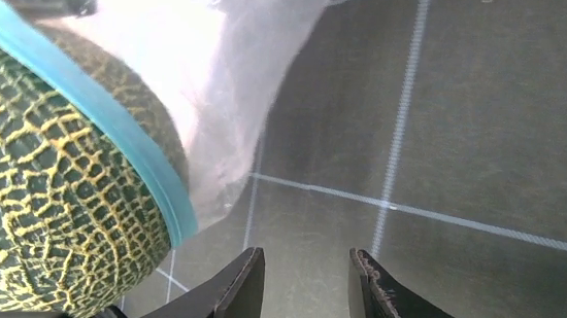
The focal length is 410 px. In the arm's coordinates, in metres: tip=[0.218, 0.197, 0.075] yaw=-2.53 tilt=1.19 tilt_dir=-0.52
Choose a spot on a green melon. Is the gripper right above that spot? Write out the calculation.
Green melon: at (75, 233)
Where the gripper would land: (402, 262)
Error right in the image ~ -0.030 m
Error up in the image ~ 0.008 m
Image right, in the arm's axes = (cos(yaw), sin(yaw)) = (cos(-2.53), sin(-2.53)) = (-0.819, -0.574)
Image up, in the arm's axes = (-sin(yaw), cos(yaw)) = (0.574, -0.819)
Move = error right * image right + error up * image up = -0.030 * (-0.819, -0.574) + 0.008 * (0.574, -0.819) = (0.029, 0.011) m
Goal = tip + move = (0.218, 0.197) + (0.029, 0.011) = (0.247, 0.208) m
Distance to move = sqrt(0.029**2 + 0.011**2) = 0.031 m
Lined up (within 0.02 m)? 0.031 >= 0.02, so no
